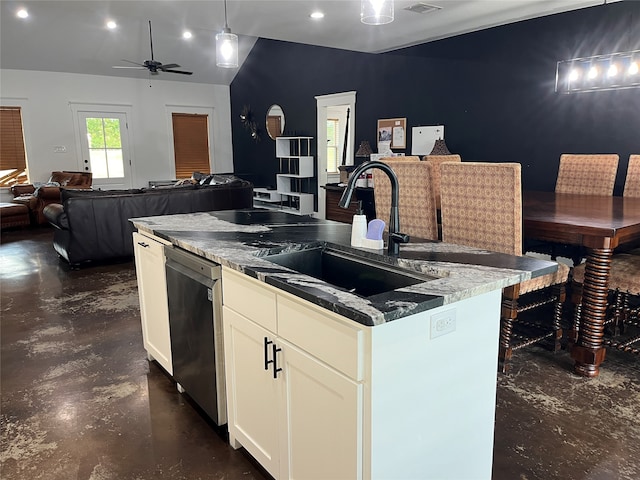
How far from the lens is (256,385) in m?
1.67

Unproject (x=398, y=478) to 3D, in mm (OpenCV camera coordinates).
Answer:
(218, 663, 1296)

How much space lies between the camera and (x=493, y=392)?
1540mm

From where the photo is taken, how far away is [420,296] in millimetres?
1232

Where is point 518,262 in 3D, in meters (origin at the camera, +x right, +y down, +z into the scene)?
(0.68, 0.08, 1.60)

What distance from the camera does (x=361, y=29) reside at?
16.1 ft

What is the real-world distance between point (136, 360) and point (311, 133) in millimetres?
5740

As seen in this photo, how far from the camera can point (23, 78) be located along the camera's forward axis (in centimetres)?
811

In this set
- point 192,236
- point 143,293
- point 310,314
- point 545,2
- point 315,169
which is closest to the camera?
point 310,314

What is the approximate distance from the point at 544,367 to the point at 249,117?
26.2ft

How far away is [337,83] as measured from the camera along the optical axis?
7164 mm

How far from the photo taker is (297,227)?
2.32 m

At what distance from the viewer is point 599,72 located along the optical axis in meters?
3.66

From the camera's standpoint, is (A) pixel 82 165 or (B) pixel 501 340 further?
(A) pixel 82 165

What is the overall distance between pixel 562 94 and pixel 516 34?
0.82 metres

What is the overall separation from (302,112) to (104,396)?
6.44 m

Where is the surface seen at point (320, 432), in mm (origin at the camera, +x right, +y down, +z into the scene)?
(1, 563, 1365)

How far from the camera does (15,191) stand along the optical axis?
25.2ft

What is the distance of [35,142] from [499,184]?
8.48m

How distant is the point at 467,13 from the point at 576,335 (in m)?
3.18

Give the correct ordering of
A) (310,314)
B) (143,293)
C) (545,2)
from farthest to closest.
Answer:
(545,2) → (143,293) → (310,314)

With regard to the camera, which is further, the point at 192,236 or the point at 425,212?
the point at 425,212

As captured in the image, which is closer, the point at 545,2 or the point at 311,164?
the point at 545,2
